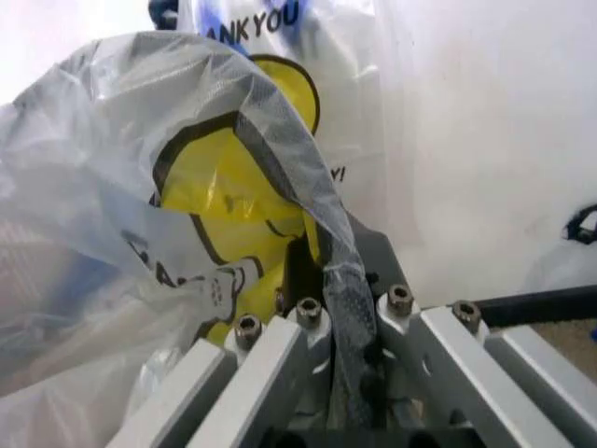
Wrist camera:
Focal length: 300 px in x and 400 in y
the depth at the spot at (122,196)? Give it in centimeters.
I'd estimate 15 cm.
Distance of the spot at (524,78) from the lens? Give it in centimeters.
35 cm or so.
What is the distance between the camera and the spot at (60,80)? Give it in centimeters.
About 14 cm from the camera.
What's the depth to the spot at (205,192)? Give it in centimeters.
It's about 14 cm away.
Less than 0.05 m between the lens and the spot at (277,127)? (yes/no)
No.
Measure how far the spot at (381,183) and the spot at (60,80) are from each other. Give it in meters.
About 0.35 m.
